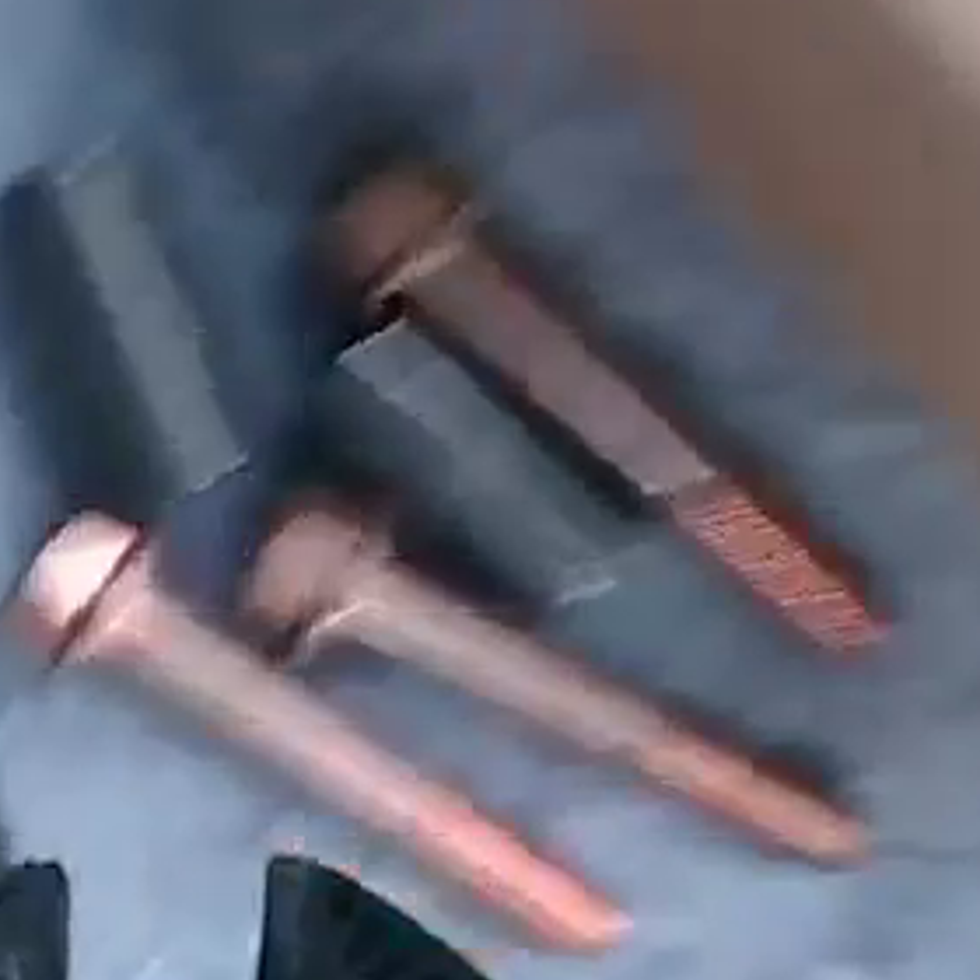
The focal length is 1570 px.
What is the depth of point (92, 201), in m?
0.164
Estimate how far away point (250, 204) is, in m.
0.165
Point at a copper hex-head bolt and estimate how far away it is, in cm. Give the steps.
Position in the image: (407, 236)
Edge pixels: (355, 190), (820, 646)
Size in the image = √((820 − 355)² + (646 − 190)²) = 651 px
Actual size ≈ 7.1 cm
Depth = focal length × actual size ÷ size in the image = 1570 × 7.1 ÷ 651 = 17.1 cm
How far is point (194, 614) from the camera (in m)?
0.171
